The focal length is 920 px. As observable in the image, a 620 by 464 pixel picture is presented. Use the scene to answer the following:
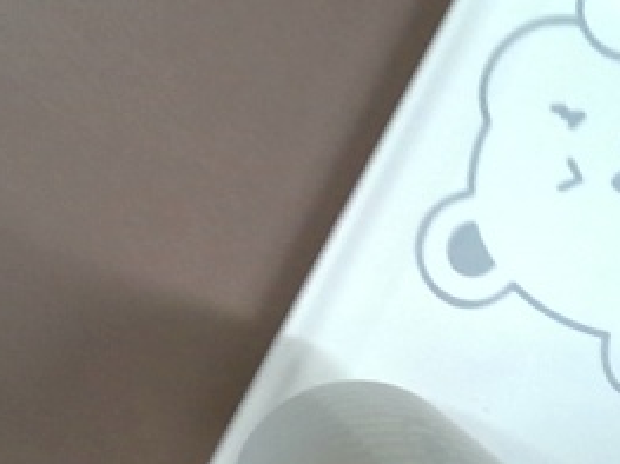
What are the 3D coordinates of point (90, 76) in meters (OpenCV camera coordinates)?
(-0.057, -0.040, 0.242)

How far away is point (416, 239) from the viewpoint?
0.825 feet

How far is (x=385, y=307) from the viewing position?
25.1 centimetres

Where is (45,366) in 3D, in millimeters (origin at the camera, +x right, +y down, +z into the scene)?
(-72, 37, 243)

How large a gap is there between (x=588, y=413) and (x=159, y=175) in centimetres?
13.8

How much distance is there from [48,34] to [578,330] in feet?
0.54

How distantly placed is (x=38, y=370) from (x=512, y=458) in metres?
0.14

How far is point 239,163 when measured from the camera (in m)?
0.25

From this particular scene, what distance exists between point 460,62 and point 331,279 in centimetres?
6.6

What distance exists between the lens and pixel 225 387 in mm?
250

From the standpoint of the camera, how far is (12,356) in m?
0.24

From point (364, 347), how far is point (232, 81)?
80mm

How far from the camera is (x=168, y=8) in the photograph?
9.59 inches

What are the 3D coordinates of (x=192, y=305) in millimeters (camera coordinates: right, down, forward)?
(-32, 20, 248)

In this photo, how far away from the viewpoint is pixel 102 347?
0.24 m

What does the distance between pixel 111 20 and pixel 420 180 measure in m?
0.09

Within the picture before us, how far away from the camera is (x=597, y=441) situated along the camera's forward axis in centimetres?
26.3

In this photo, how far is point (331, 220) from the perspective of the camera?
25.2 cm
